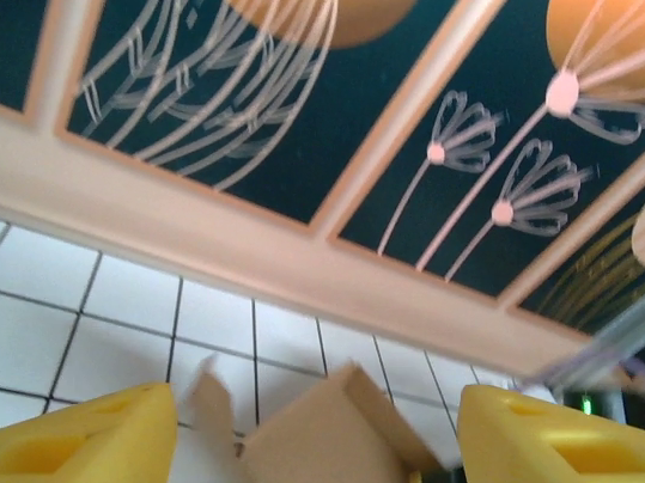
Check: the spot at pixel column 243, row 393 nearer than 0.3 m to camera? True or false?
False

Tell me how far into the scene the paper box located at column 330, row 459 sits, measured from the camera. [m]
0.478

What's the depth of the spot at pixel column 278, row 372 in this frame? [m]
0.563

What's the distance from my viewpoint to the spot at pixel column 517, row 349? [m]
0.859

